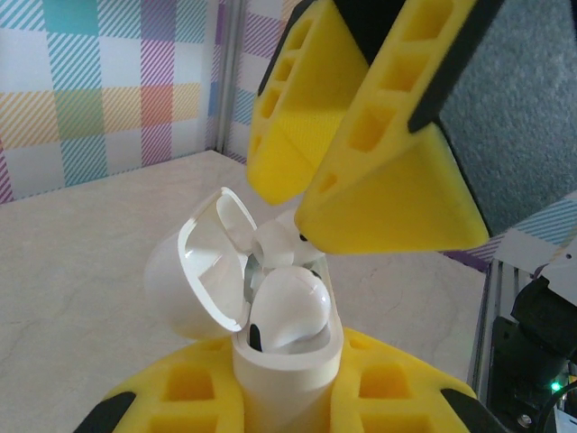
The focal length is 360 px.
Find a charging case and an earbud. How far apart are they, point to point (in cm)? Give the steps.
Charging case: pixel (303, 378), depth: about 5.6 cm
Earbud: pixel (291, 306), depth: about 6.2 cm
Difference in the image plane: about 1.0 cm
Depth difference = 6.2 - 5.6 = 0.6 cm
Distance = sqrt(difference in the image plane^2 + depth difference^2) = sqrt(1.0^2 + 0.6^2) = 1.2 cm
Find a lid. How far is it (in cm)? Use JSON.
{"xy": [177, 272], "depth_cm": 5.5}
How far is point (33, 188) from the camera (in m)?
0.61
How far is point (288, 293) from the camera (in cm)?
6.3
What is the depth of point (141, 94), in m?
0.73
